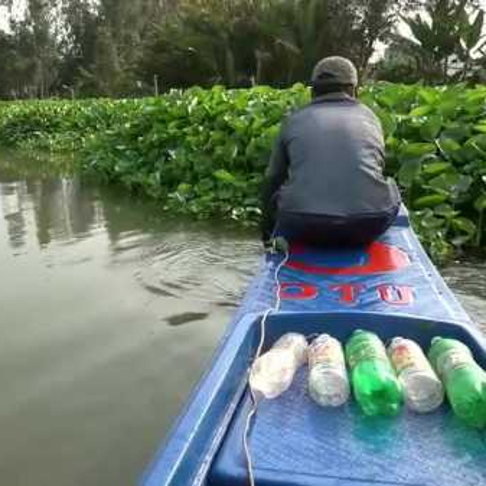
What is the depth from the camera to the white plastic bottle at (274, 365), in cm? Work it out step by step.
Opposite edges: (297, 332), (257, 396)
True size across the view: about 23.1 cm
Size in pixels = sqrt((297 - 257)^2 + (396 - 332)^2) = 75 px
Focal length: about 680 px
Distance from the camera = focal length * true size / size in pixels = 680 * 23.1 / 75 = 209.4 cm
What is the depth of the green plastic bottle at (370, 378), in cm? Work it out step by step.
Opposite edges: (354, 330), (388, 416)
True size across the view: about 26.0 cm
Size in pixels = sqrt((388 - 354)^2 + (416 - 330)^2) = 92 px
Distance from the camera = focal length * true size / size in pixels = 680 * 26.0 / 92 = 192.2 cm
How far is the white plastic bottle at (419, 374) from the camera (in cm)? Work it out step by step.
Opposite edges: (401, 336), (427, 412)
True size across the view: about 22.5 cm
Size in pixels = sqrt((427 - 401)^2 + (412 - 336)^2) = 80 px
Distance from the camera = focal length * true size / size in pixels = 680 * 22.5 / 80 = 191.2 cm
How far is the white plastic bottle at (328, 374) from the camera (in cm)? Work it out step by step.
Opposite edges: (321, 333), (331, 407)
True size across the view: about 21.6 cm
Size in pixels = sqrt((331 - 321)^2 + (407 - 333)^2) = 75 px
Distance from the camera = focal length * true size / size in pixels = 680 * 21.6 / 75 = 195.8 cm
